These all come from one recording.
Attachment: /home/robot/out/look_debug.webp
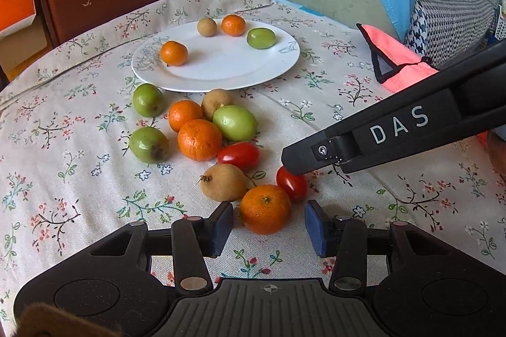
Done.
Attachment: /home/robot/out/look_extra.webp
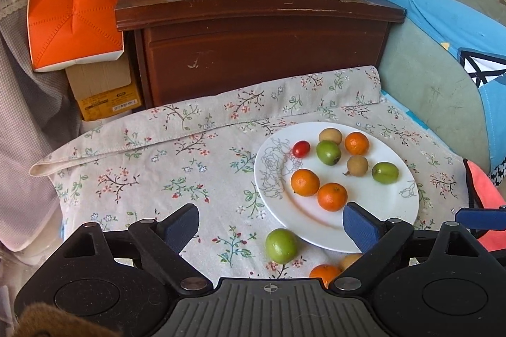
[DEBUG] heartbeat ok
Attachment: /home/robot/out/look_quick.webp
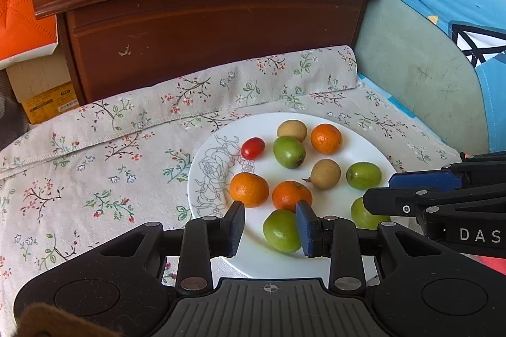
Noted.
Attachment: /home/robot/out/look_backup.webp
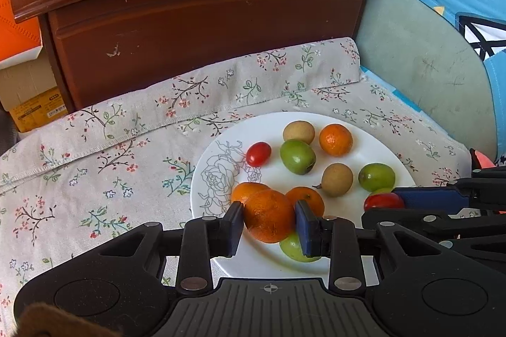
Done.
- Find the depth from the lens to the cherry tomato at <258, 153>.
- About 9 inches.
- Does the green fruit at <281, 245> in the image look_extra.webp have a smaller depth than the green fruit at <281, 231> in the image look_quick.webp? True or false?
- False.
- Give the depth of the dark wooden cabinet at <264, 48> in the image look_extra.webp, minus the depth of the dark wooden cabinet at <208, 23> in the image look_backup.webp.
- 4 inches.
